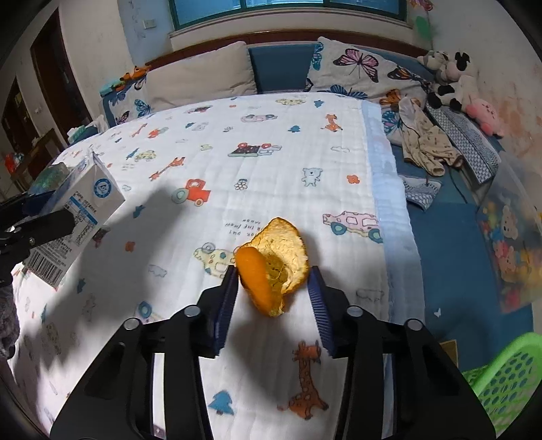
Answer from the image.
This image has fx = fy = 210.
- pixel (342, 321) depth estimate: 7 cm.
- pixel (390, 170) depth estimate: 19 cm.
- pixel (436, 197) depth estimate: 53 cm.
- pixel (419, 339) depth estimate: 5 cm.
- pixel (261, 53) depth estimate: 81 cm.
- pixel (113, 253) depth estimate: 16 cm.
